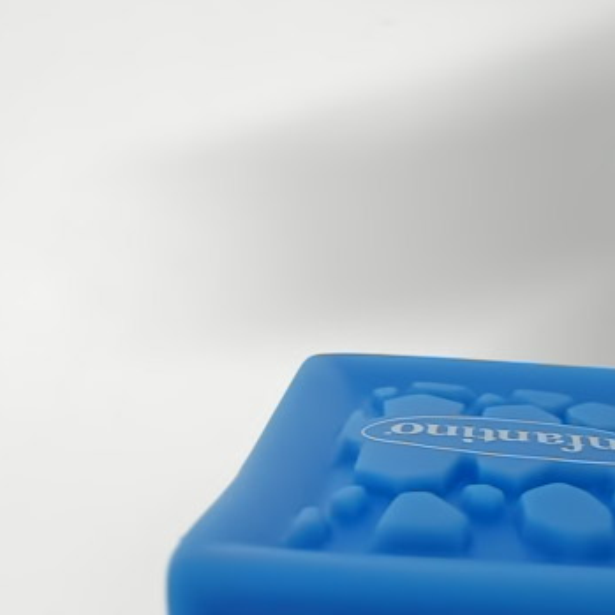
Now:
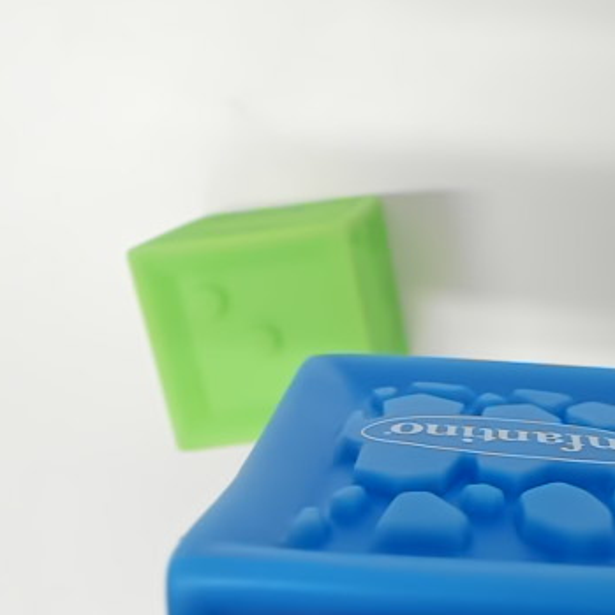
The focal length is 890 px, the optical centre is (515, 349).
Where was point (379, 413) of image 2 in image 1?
moved
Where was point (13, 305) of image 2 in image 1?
out of view
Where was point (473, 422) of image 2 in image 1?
moved
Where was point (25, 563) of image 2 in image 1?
out of view
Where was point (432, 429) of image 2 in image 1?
moved
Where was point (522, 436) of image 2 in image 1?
moved
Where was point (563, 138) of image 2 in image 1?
out of view
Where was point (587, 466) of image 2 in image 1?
moved
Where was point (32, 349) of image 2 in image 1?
out of view
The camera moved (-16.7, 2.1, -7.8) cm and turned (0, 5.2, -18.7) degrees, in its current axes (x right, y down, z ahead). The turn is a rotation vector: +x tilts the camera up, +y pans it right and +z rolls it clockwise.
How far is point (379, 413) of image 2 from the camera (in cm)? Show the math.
Match in image 1: it moved, so can't triangulate
Depth ≈ 9.7 cm
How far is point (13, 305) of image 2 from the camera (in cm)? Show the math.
Match in image 1: out of view, so can't triangulate
Depth ≈ 27.6 cm
